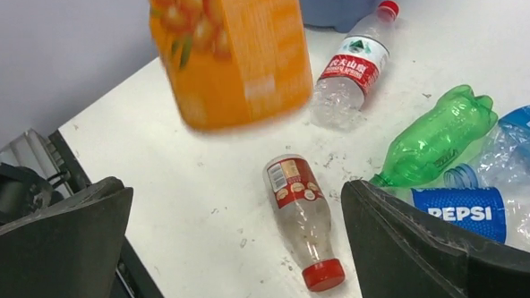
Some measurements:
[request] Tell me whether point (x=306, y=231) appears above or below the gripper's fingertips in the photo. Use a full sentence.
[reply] Point (x=306, y=231) appears below the gripper's fingertips in the photo.
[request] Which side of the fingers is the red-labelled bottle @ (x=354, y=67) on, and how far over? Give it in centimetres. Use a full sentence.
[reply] Measured sideways from the fingers, the position of the red-labelled bottle @ (x=354, y=67) is 15.1 cm right.
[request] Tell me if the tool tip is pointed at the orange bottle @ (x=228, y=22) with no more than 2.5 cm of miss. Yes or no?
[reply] no
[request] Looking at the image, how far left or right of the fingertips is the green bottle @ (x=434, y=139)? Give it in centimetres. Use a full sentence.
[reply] The lateral shift required before the jaws line up with the green bottle @ (x=434, y=139) is 20.9 cm right.
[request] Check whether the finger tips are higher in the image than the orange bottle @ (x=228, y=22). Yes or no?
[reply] No.
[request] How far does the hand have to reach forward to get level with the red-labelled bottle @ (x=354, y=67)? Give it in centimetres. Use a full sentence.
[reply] Along the gripper's pointing direction, the red-labelled bottle @ (x=354, y=67) lies ahead of the fingertips by 32.0 cm.
